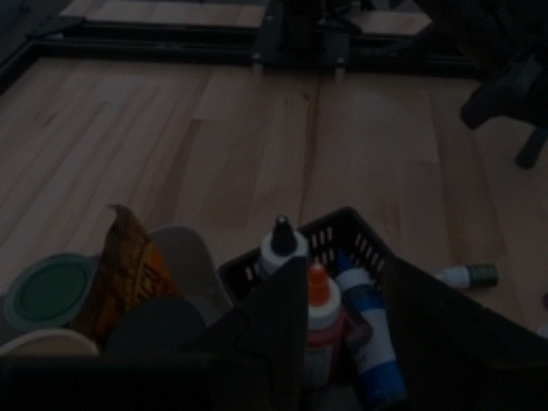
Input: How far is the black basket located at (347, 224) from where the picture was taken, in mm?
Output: ~314mm
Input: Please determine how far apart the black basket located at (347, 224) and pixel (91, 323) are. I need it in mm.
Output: ~188mm
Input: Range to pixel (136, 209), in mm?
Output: ~397mm
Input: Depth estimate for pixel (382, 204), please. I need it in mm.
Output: ~382mm
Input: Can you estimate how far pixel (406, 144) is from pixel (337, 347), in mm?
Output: ~267mm
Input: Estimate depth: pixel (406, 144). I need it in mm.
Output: ~436mm
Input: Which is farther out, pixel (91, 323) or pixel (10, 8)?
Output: Pixel (10, 8)
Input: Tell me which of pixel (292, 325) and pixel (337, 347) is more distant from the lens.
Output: Pixel (337, 347)
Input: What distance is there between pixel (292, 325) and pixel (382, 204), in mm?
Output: ~321mm
